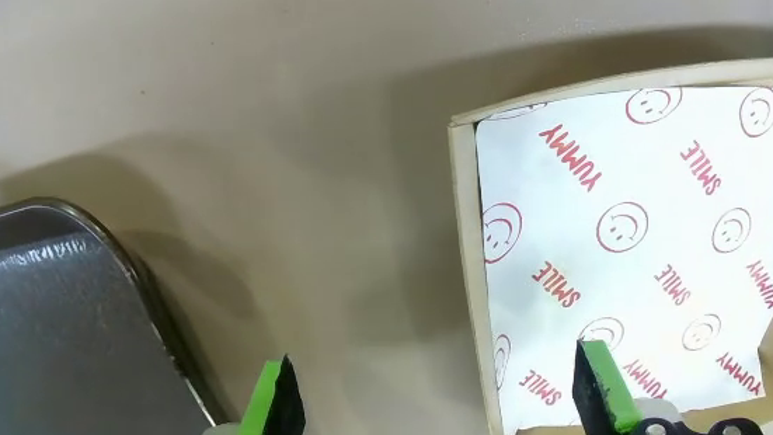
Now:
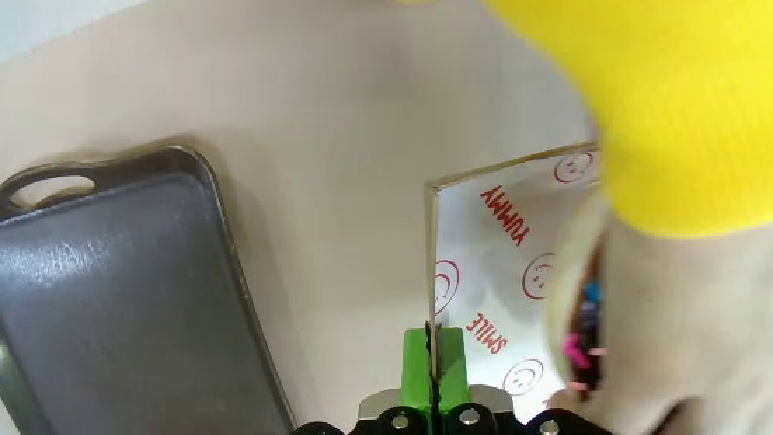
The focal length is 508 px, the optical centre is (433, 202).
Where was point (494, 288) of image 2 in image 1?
moved
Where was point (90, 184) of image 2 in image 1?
out of view
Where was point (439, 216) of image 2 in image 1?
moved
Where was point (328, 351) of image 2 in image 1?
out of view
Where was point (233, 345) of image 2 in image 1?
out of view
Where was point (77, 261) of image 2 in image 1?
out of view
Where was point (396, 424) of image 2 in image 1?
on the gripper
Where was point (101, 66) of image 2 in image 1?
out of view
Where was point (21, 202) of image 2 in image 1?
out of view
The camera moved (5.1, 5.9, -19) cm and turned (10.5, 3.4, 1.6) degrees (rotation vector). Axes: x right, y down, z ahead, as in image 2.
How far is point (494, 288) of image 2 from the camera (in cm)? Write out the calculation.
Match in image 1: it moved, so can't triangulate
Estimated depth ~ 15.1 cm
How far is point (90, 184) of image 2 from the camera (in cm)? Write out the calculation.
Match in image 1: out of view, so can't triangulate
Estimated depth ~ 30.8 cm
